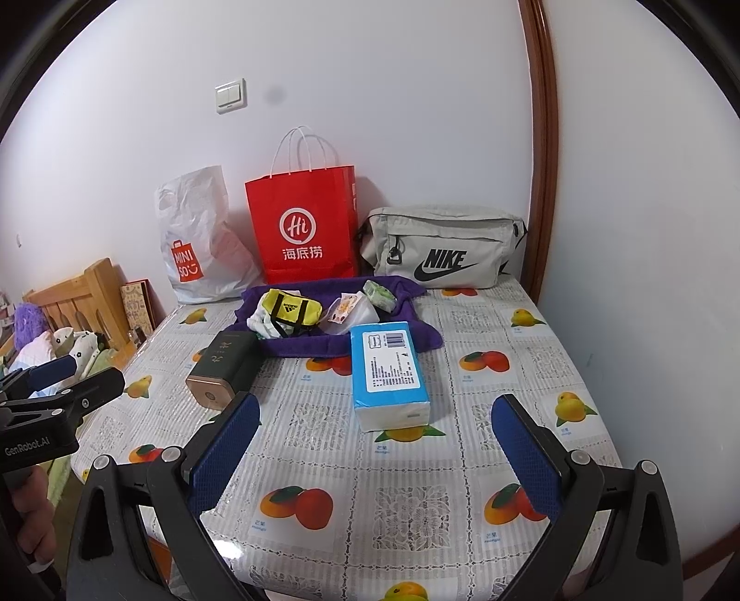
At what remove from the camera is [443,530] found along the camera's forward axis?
0.740 feet

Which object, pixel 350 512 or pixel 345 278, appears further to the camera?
pixel 345 278

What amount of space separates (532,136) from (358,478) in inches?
33.17

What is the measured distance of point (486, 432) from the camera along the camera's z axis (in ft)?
1.064

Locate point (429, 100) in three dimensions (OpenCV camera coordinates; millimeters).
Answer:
(129, -520, 541)

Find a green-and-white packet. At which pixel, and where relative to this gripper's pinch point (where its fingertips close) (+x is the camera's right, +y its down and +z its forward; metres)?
(379, 296), offset (0.006, -0.070, 0.396)

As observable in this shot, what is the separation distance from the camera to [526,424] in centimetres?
8.2

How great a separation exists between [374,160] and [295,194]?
8.72 inches

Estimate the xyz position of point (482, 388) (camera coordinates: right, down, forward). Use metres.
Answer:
(0.156, 0.109, 0.391)

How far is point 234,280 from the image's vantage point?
24.47 inches

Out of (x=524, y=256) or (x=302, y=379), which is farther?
(x=524, y=256)

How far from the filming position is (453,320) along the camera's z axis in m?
0.540

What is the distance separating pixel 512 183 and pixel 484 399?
585 mm

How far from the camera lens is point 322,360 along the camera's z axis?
0.459 m

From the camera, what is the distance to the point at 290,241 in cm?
61.4

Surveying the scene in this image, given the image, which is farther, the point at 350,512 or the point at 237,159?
the point at 237,159

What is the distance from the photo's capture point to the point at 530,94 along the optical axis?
501mm

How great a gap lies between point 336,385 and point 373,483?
169 millimetres
